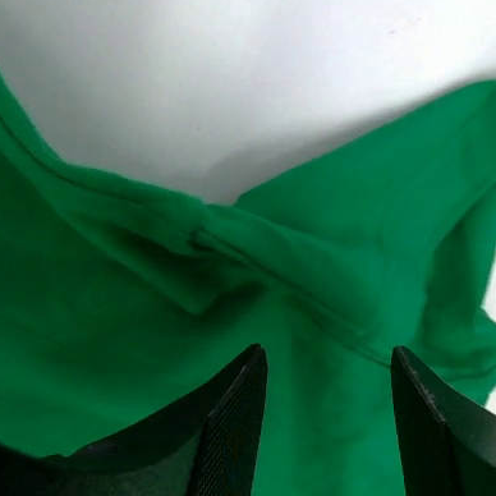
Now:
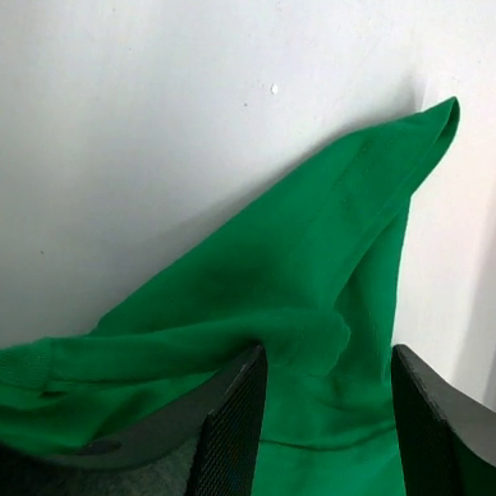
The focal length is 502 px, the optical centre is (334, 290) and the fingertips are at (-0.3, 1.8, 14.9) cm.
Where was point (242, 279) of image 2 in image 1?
[361, 199]
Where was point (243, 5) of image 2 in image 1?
out of view
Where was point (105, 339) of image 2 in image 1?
[244, 213]
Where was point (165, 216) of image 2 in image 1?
[306, 116]
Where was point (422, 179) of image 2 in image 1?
out of view
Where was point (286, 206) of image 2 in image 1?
[414, 137]
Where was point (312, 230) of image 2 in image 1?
[431, 167]
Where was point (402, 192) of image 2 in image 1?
out of view
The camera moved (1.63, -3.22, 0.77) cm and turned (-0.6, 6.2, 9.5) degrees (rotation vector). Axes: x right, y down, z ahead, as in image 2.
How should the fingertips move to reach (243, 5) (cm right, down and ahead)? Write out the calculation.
In image 1: out of view, so can't triangulate
Depth by eye ~ 16.3 cm
Right of the camera ~ -3.0 cm
Down from the camera ~ -9.4 cm
Offset = (right, down, depth) - fingertips = (-3.0, -9.4, 16.3) - (-0.3, 1.8, 14.9) = (-2.7, -11.2, 1.4) cm
Between the fingers? no
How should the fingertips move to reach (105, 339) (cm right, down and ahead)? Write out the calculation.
In image 1: (244, 213)
Lens distortion: small
Without the rotation = (244, 213) rotated by (0.6, -6.2, -9.5) degrees = (174, 226)
Shift in y = 226 - 339 = -113 px
Pixels from centre = 226 - 290 = -64 px
Depth = (focal length * move down - pixels from centre * move ahead) / shift = (502 * (-3.22) - (-64) * 0.77) / (-113) = (-1616.44 - (-49.28)) / (-113) = -1567.16 / (-113) = 13.9 cm
Right of the camera = (x - centre x) * depth / focal length = (105 - 334) * 13.9 / 502 = -6.3 cm
Down from the camera = (y - centre y) * depth / focal length = (339 - 290) * 13.9 / 502 = 1.4 cm
Offset = (right, down, depth) - fingertips = (-6.3, 1.4, 13.9) - (-0.3, 1.8, 14.9) = (-6.0, -0.4, -1.0) cm
Between the fingers? no
